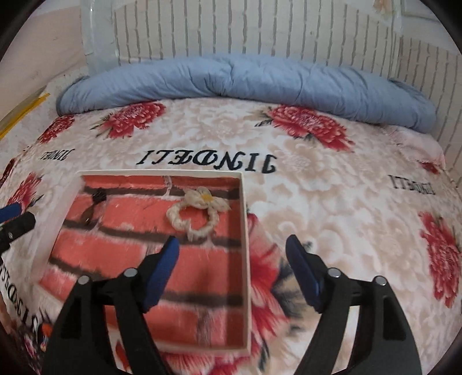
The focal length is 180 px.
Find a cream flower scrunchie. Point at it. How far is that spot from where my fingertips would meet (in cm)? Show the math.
Where the fingertips would meet: at (233, 238), depth ≈ 12.9 cm
Cream flower scrunchie: at (199, 198), depth ≈ 23.7 cm
Ahead = object depth - fingertip depth = 23.7 - 12.9 = 10.8 cm
Right of the fingertips ≈ -4.4 cm
Down from the fingertips ≈ -2.4 cm
Distance = √(ahead² + right² + down²) = √(10.8² + (-4.4)² + (-2.4)²) = 11.9 cm
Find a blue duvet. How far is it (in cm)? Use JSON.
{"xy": [347, 93], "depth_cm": 47.9}
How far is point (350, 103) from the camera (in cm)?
48.5
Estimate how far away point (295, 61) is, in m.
0.586
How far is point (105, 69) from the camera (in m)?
0.776
